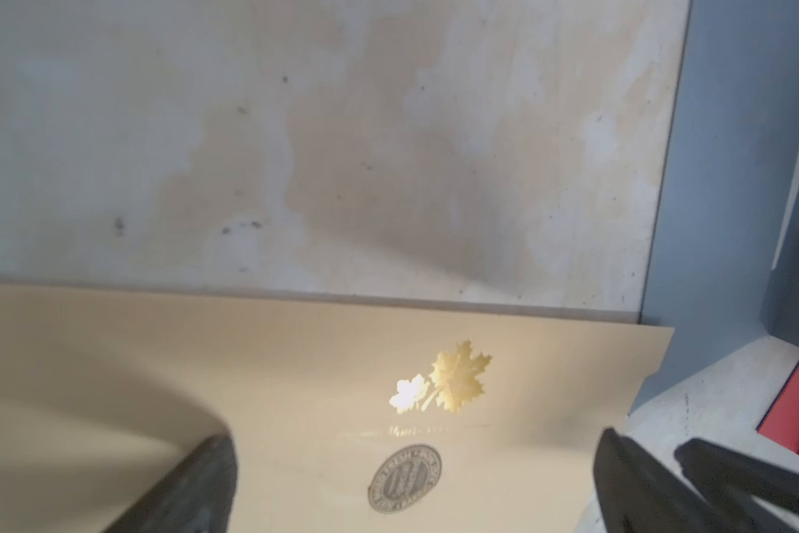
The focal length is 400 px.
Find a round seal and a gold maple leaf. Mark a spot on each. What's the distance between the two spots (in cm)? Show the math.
Round seal: pixel (405, 477), depth ≈ 12.5 cm
Gold maple leaf: pixel (453, 374), depth ≈ 12.0 cm
Difference in the image plane ≈ 3.5 cm
Depth difference = 12.5 - 12.0 = 0.5 cm
Total distance = √(difference in the image plane² + depth difference²) = √(3.5² + 0.5²) = 3.5 cm
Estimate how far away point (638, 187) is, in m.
0.13
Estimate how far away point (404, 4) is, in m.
0.08
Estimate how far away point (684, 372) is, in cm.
18.9
